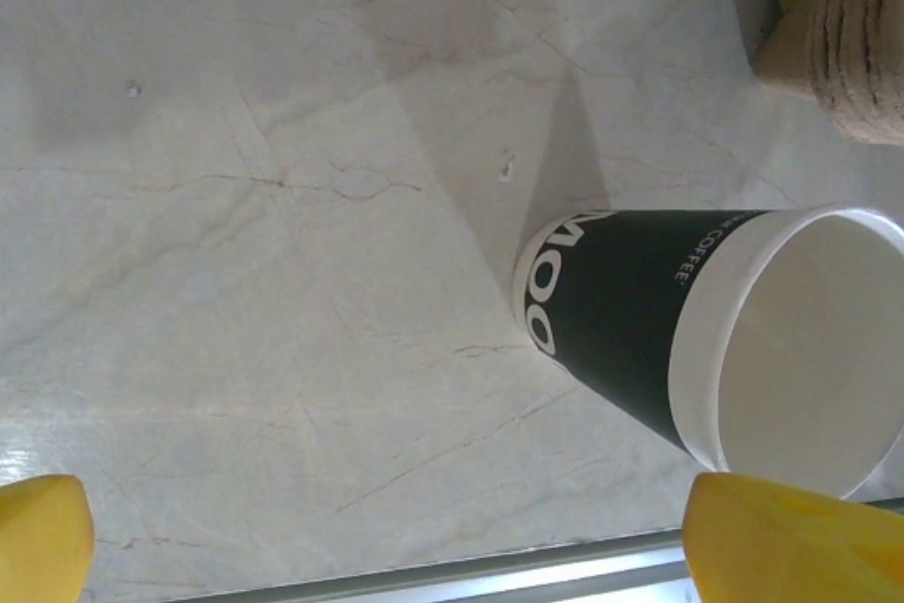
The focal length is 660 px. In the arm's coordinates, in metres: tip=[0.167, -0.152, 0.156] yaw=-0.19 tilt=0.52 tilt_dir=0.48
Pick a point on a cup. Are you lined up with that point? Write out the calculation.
Cup: pixel (785, 372)
Going straight down, the gripper lands at: (209, 314)
Gap right in the picture ≈ 0.169 m
Gap up in the picture ≈ -0.019 m
Picture right, in the arm's axes = (cos(yaw), sin(yaw)) = (cos(-0.19), sin(-0.19)) = (0.982, -0.189)
Picture up, in the arm's axes = (-sin(yaw), cos(yaw)) = (0.189, 0.982)
Move = gap right × picture right + gap up × picture up = 0.169 × (0.982, -0.189) + (-0.019) × (0.189, 0.982) = (0.162, -0.051) m
Goal = tip + move = (0.167, -0.152) + (0.162, -0.051) = (0.329, -0.203) m
Length of the move = √(0.162² + (-0.051)²) = 0.170 m
Lined up (within 0.02 m)? 0.170 ≥ 0.02, so no
